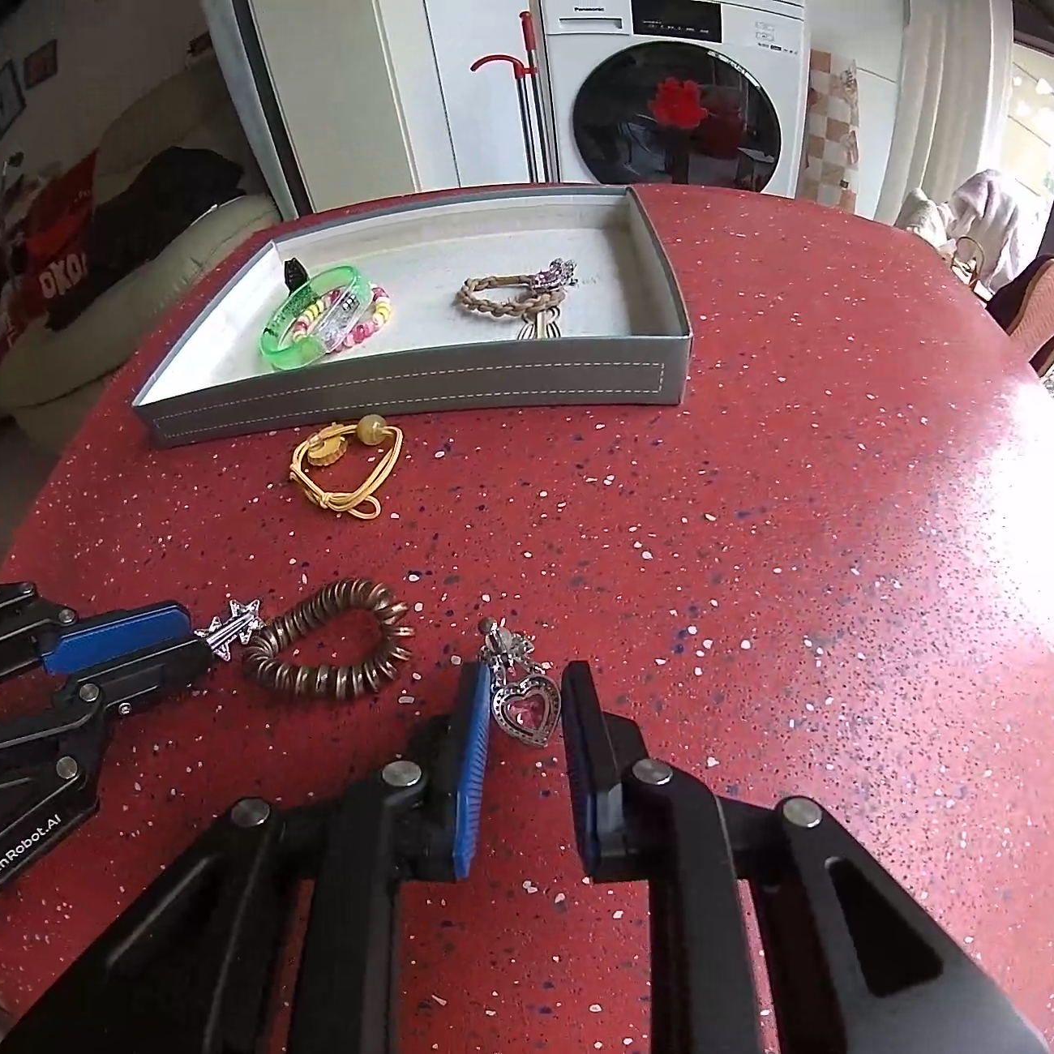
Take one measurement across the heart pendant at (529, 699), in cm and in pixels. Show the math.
Physical size ≈ 1.9 cm
Endpoints: (511, 735), (542, 674)
Size in the image = √((542 − 511)² + (735 − 674)²) = 68 px
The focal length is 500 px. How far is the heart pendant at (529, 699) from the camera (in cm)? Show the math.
Depth = focal length × physical size ÷ size in the image = 500 × 1.9 ÷ 68 = 14.0 cm
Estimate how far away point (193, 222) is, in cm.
75.9
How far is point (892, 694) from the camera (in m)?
0.129
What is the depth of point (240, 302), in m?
0.293
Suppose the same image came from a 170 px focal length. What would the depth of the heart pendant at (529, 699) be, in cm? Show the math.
Depth = focal length × physical size ÷ size in the image = 170 × 1.9 ÷ 68 = 4.8 cm
